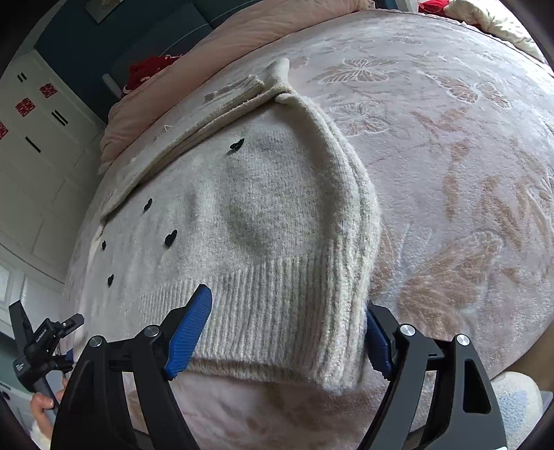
(1) Give me the range from the camera to pixel x=111, y=318. Roughly is fine.
Solution: About 8 in.
(2) Is pixel x=318, y=156 set back farther from the camera than pixel x=379, y=276?
Solution: Yes.
(3) Give the depth of pixel x=271, y=253 relative to the camera. Roughly is fine.
Solution: About 6 in.
(4) pixel x=108, y=328 or pixel x=262, y=243 nearer to camera
Solution: Pixel x=262, y=243.
(5) Can you measure pixel x=379, y=276 to pixel x=262, y=243? Roughly is fine.
Solution: About 3 in.
(6) Tell me how far into the scene pixel x=462, y=239 sits, measured from the camera. Roughly is fine.
Solution: About 4 in.
(7) how far is it pixel x=108, y=328 to pixel x=462, y=239
Roughly is fine.
Solution: About 15 in.
